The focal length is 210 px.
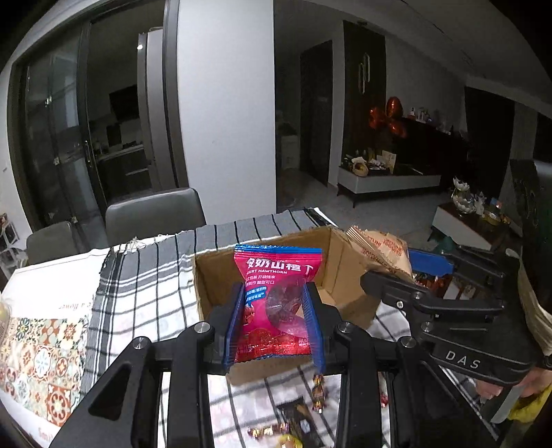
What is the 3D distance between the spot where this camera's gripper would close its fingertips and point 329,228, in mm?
239

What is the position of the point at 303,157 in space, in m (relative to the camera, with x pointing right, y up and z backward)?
(0.498, 1.270, -3.329)

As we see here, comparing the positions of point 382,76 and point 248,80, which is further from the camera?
point 382,76

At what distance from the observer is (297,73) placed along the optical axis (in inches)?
107.30

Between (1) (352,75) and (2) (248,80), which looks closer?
(2) (248,80)

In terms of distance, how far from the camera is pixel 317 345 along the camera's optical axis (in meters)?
0.075

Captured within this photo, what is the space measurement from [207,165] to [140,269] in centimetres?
94.5

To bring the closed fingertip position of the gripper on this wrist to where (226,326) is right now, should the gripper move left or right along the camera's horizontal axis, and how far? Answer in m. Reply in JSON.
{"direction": "left", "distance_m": 0.019}

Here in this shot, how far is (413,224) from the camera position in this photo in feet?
6.654

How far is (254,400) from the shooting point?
239mm

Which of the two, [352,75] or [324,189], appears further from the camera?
[324,189]

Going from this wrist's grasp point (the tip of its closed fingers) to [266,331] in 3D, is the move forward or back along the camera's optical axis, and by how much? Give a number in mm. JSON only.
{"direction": "back", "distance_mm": 25}

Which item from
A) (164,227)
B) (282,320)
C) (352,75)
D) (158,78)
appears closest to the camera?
(282,320)

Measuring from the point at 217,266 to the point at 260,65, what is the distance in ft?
4.195

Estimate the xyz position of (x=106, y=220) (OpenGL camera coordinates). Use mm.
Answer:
(-582, 48, -568)

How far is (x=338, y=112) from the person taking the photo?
7.096ft

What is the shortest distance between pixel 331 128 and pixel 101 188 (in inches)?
101.43

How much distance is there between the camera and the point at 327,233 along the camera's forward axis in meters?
0.347

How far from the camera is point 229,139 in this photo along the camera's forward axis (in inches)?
47.52

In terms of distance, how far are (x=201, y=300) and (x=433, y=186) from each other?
3.639 m

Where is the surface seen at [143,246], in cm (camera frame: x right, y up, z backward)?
(-39.3, -3.6, -55.2)

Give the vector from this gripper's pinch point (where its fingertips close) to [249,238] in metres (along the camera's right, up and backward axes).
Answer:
(-0.067, 0.024, -0.458)

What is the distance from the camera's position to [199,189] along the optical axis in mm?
1320

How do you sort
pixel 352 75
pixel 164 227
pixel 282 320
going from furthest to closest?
pixel 352 75 > pixel 164 227 > pixel 282 320

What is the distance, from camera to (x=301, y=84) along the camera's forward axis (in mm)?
2772

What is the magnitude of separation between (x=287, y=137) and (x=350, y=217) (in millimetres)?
1869

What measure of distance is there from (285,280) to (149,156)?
1.613m
